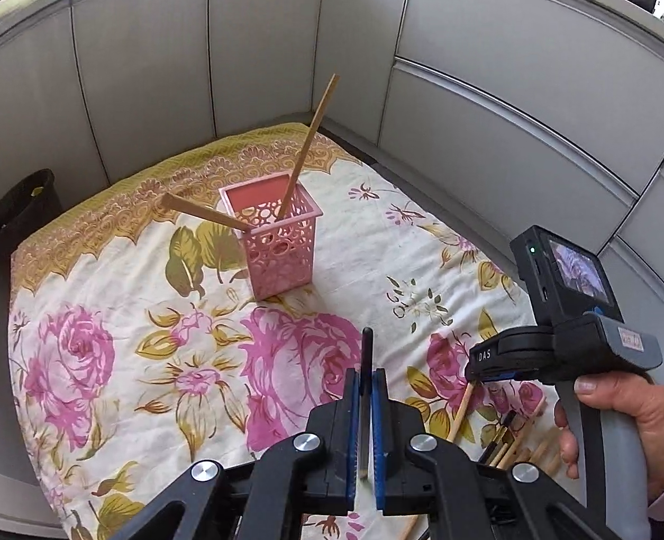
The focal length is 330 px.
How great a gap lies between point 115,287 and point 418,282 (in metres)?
0.366

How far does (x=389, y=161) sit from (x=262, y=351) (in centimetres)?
91.7

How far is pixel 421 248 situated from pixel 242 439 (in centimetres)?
30.3

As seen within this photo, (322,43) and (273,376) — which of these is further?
(322,43)

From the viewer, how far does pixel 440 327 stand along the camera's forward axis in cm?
32.7

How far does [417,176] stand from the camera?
98.4 cm

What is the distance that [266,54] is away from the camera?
924 mm

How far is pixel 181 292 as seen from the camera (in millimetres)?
339

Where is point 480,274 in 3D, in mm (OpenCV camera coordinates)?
(184, 3, 378)

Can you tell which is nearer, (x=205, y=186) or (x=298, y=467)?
(x=298, y=467)

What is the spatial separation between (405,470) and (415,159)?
0.973 metres

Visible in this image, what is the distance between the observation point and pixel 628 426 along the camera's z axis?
0.351ft

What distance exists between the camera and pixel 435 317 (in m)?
0.335

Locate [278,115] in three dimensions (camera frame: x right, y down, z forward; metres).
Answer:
(-0.217, -0.600, 1.157)

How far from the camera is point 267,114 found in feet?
3.675

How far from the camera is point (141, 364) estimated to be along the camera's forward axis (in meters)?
0.278

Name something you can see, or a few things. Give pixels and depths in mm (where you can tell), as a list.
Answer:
- floral cloth [119,323]: 304 mm
- pink lattice holder [276,249]: 298 mm
- dark bin [24,213]
- black chopstick [365,355]

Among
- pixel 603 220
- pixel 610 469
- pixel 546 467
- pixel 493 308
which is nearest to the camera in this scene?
pixel 610 469
